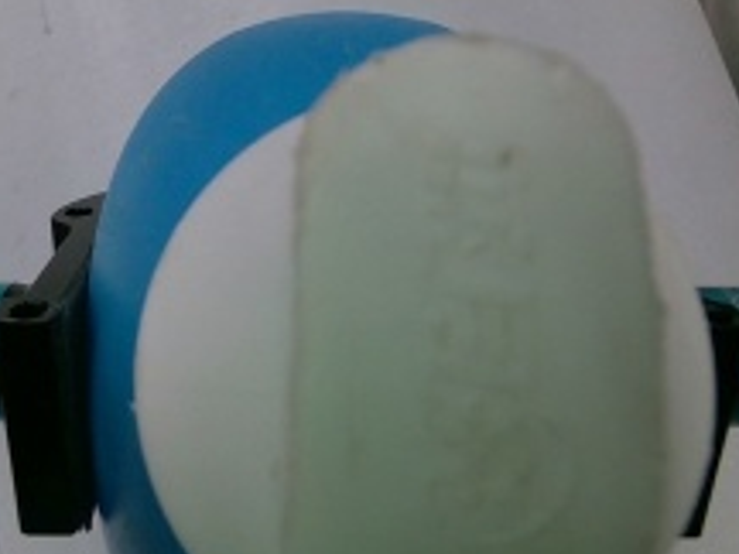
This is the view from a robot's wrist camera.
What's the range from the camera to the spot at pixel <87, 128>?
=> 26 cm
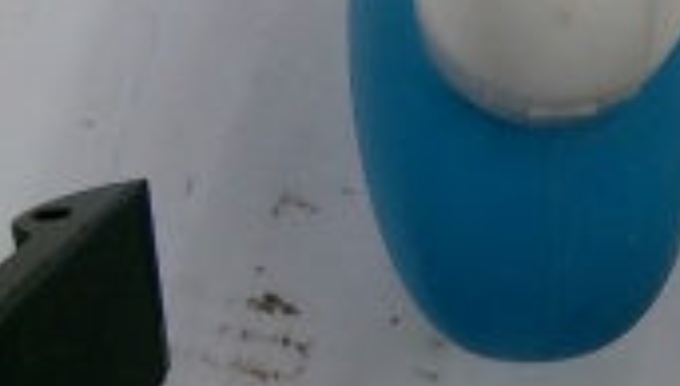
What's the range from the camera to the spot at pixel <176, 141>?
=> 29 cm
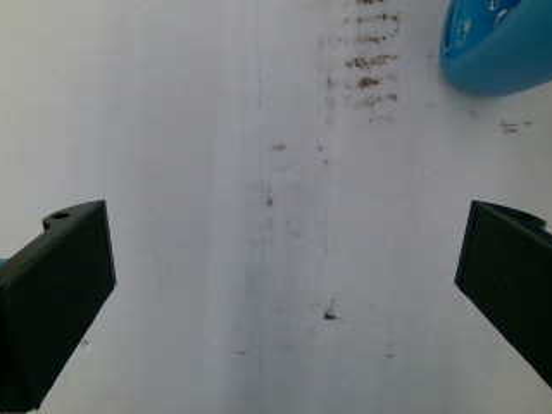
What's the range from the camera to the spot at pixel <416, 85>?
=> 21 cm
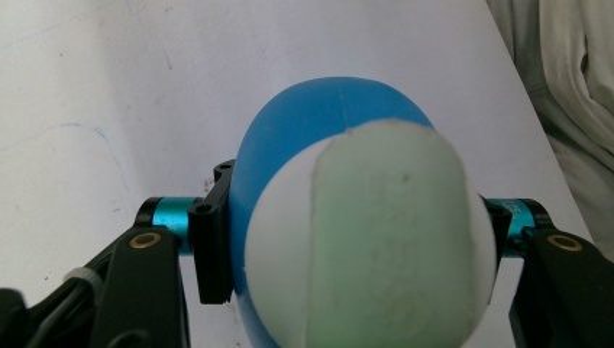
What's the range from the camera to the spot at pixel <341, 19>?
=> 24 cm
